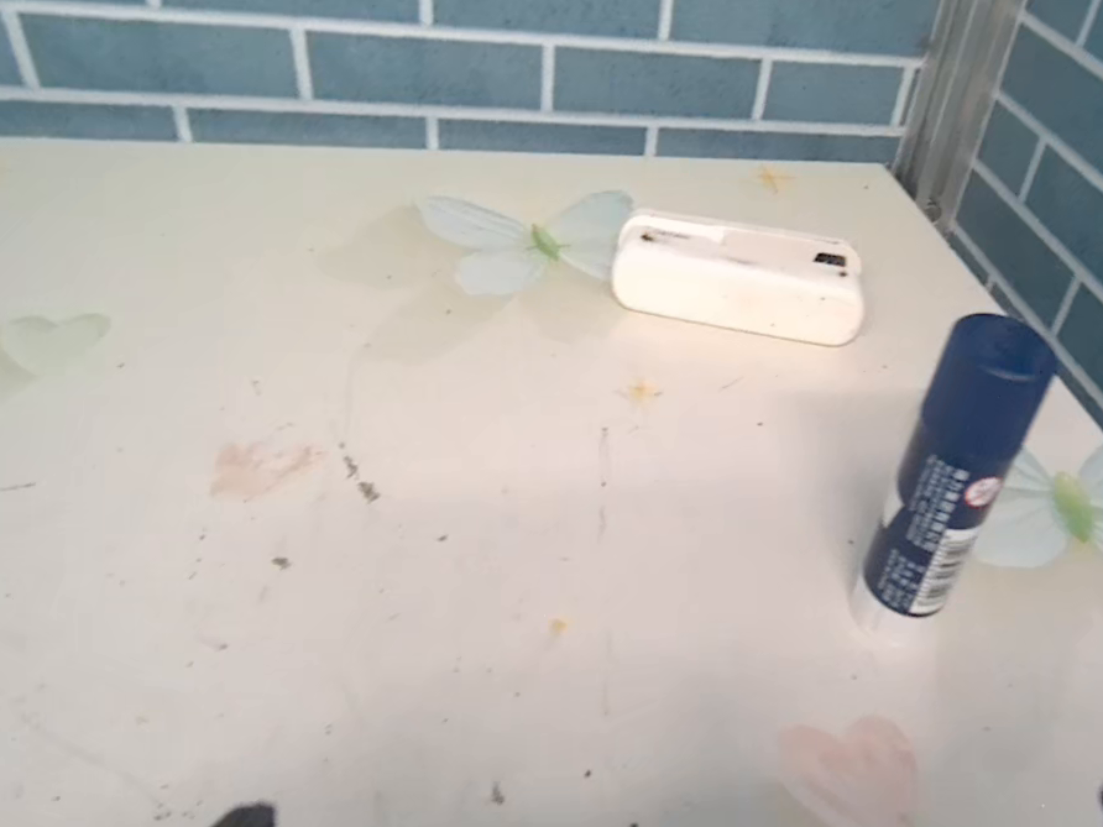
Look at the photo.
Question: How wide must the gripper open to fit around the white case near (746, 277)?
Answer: 4.3 cm

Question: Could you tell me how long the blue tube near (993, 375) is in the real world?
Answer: 8.8 cm

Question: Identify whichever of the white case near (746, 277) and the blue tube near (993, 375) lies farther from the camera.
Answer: the white case

